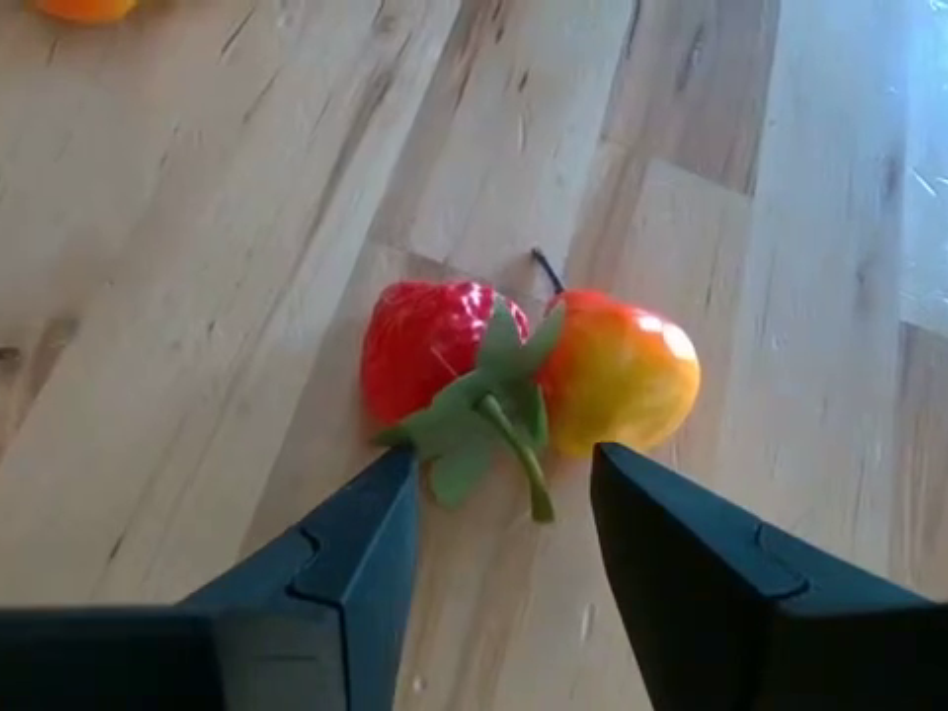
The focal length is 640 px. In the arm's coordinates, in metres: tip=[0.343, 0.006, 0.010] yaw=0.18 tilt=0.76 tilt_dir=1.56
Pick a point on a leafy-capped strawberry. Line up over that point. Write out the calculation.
Leafy-capped strawberry: at (427, 346)
Where the gripper would land: (493, 482)
Offset right in the image ≈ -0.017 m
Offset up in the image ≈ 0.020 m
Image right, in the arm's axes = (cos(yaw), sin(yaw)) = (cos(0.18), sin(0.18)) = (0.984, 0.179)
Image up, in the arm's axes = (-sin(yaw), cos(yaw)) = (-0.179, 0.984)
Move = offset right × image right + offset up × image up = -0.017 × (0.984, 0.179) + 0.020 × (-0.179, 0.984) = (-0.020, 0.017) m
Goal = tip + move = (0.343, 0.006) + (-0.020, 0.017) = (0.323, 0.023) m
Length of the move = √((-0.020)² + 0.017²) = 0.026 m
Lined up before the move (within 0.02 m)? 0.026 ≥ 0.02, so no
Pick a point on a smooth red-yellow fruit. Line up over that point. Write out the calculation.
Smooth red-yellow fruit: at (621, 372)
Where the gripper would land: (493, 482)
Offset right in the image ≈ 0.018 m
Offset up in the image ≈ 0.017 m
Image right, in the arm's axes = (cos(yaw), sin(yaw)) = (cos(0.18), sin(0.18)) = (0.984, 0.179)
Image up, in the arm's axes = (-sin(yaw), cos(yaw)) = (-0.179, 0.984)
Move = offset right × image right + offset up × image up = 0.018 × (0.984, 0.179) + 0.017 × (-0.179, 0.984) = (0.015, 0.020) m
Goal = tip + move = (0.343, 0.006) + (0.015, 0.020) = (0.358, 0.026) m
Length of the move = √(0.015² + 0.020²) = 0.025 m
Lined up before the move (within 0.02 m)? 0.025 ≥ 0.02, so no
